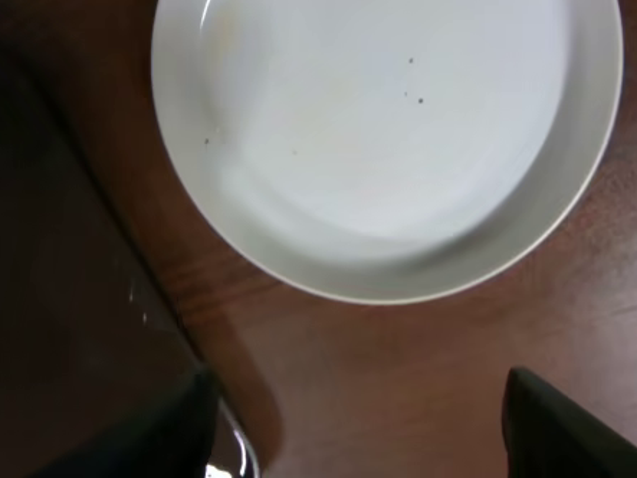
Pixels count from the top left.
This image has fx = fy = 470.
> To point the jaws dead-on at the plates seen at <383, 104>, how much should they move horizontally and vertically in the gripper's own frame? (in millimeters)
right 11 mm, then up 29 mm
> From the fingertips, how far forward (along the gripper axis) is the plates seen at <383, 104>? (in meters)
0.148 m
